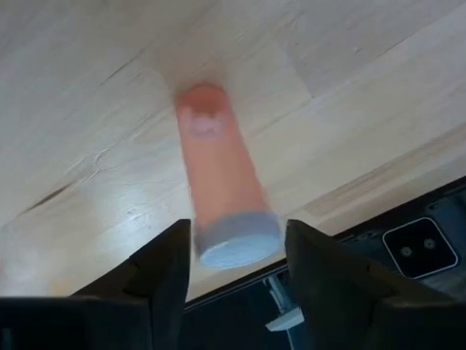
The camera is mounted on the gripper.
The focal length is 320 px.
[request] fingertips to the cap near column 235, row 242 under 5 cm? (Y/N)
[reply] Y.
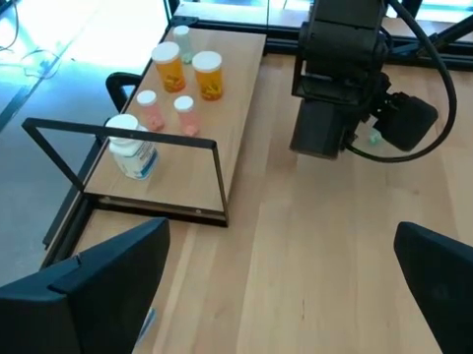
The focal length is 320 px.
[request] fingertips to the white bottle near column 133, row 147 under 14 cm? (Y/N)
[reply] N.
